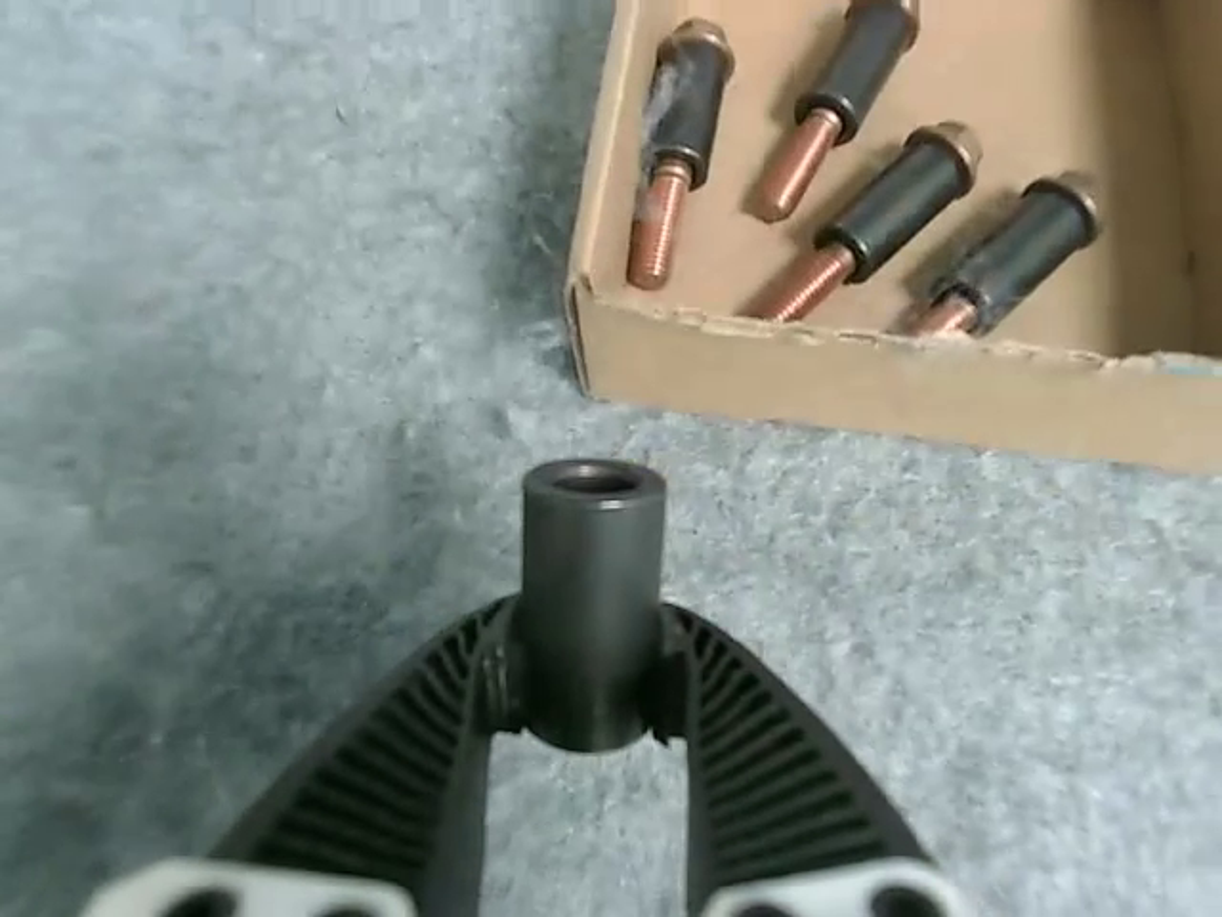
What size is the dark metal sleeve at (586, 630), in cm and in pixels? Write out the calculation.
True span ≈ 3.8 cm
Edges: (584, 749), (590, 461)
Span in pixels = √((590 − 584)² + (749 − 461)²) = 288 px
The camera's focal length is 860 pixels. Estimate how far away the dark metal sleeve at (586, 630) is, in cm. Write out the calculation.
Depth = focal length × true span / span in pixels = 860 × 3.8 / 288 = 11.3 cm
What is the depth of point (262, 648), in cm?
18.1
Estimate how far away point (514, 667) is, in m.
0.112
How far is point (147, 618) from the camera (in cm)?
18.3
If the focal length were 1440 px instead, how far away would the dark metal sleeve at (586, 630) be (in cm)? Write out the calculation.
Depth = focal length × true span / span in pixels = 1440 × 3.8 / 288 = 19.0 cm
